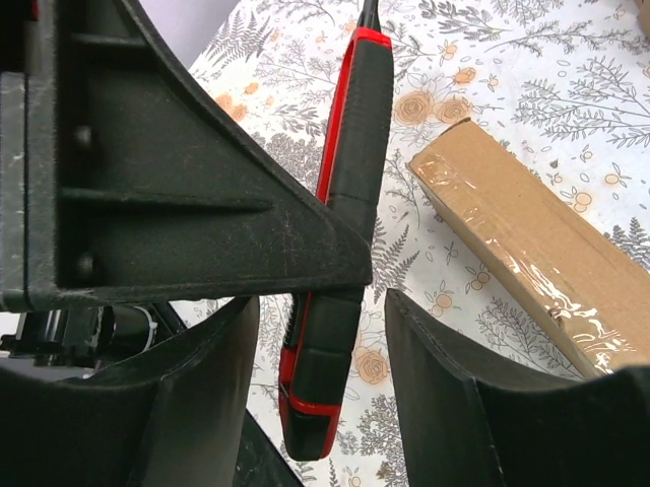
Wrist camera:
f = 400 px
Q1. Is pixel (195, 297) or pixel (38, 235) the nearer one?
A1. pixel (38, 235)

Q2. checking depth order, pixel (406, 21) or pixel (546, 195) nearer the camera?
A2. pixel (546, 195)

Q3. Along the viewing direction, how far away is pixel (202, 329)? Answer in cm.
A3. 10.2

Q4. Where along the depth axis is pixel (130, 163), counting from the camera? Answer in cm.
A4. 9.9

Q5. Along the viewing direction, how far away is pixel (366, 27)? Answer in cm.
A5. 13.6

